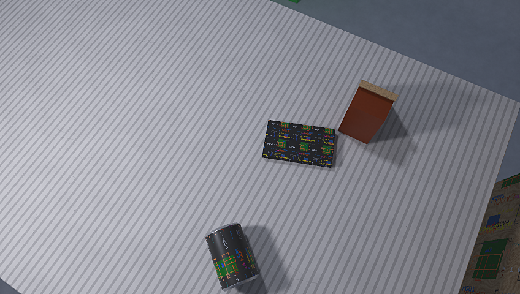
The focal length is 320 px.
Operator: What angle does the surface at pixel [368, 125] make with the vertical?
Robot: 0°
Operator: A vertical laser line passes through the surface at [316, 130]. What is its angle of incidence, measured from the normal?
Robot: 0°
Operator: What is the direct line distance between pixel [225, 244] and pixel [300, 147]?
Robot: 26.5 centimeters
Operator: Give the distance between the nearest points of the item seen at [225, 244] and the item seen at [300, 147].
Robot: 15.9 centimeters
